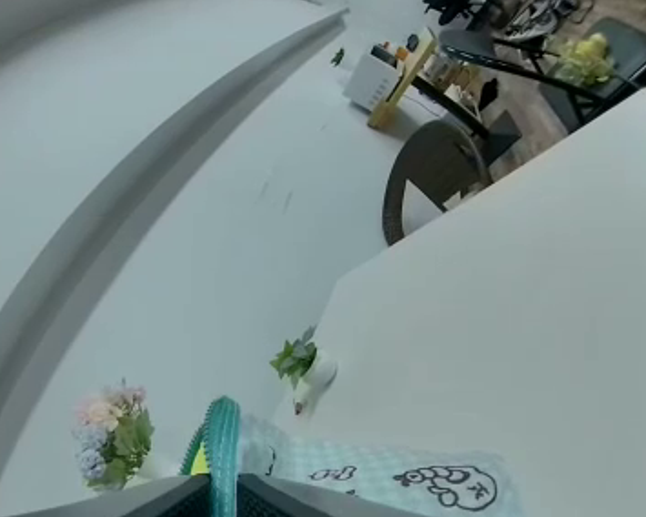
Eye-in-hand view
Operator: Estimate the real-world distance between the surface at (175, 146) and the surface at (273, 104). Give it in millimeters. A rough figure will do. Tell me briefly.
Robot: Close to 653 millimetres.
Operator: closer one? the surface at (435, 173) / the surface at (273, 104)
Tell me briefly.
Robot: The surface at (435, 173), I think.
Operator: What is the true 3D distance from the surface at (435, 173) to the surface at (328, 110)? Give it in millimeters. A rough figure will do. Tell me briefly.
Robot: Around 813 millimetres, point to point.
Operator: Between the surface at (328, 110) and the surface at (175, 146), which is further from where the shot was taken? Tell me briefly.
Robot: The surface at (328, 110) is farther.
Operator: Estimate the camera's range to the surface at (383, 190). Give it in millimeters. A rough figure will do. Tell me briefly.
Robot: Somewhere near 1400 millimetres.
Operator: The surface at (79, 170) from the surface at (202, 197), distance? Give it in millimeters. A rough figure will do. Tell me briefly.
Robot: Approximately 417 millimetres.
